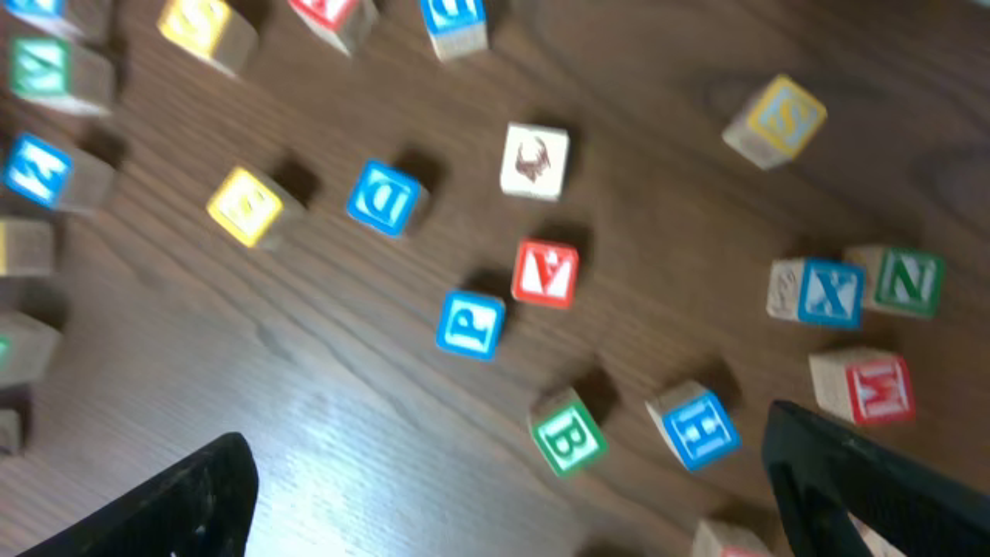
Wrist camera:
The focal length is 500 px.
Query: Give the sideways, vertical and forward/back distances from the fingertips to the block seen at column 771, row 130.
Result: 13.7 cm to the right, 3.4 cm up and 18.2 cm forward to reach the block seen at column 771, row 130.
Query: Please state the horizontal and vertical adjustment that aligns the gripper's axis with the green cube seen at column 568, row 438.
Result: To center the green cube seen at column 568, row 438 on the tool axis, the gripper moves 3.9 cm to the right and 10.9 cm down.
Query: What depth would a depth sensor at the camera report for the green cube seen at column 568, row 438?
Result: About 25.3 cm from the camera.
